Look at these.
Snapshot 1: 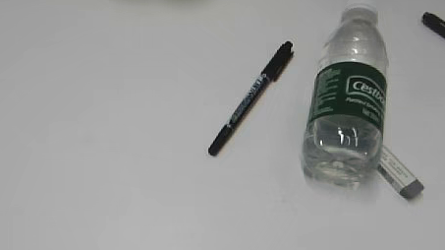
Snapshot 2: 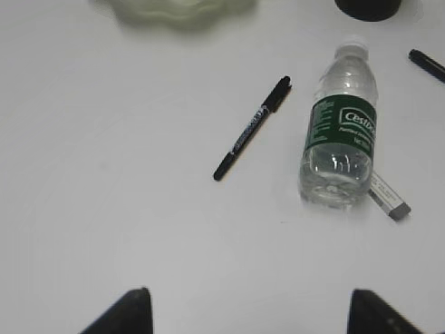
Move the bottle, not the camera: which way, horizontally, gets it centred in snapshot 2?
Left.

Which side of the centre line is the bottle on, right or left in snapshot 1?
Right.

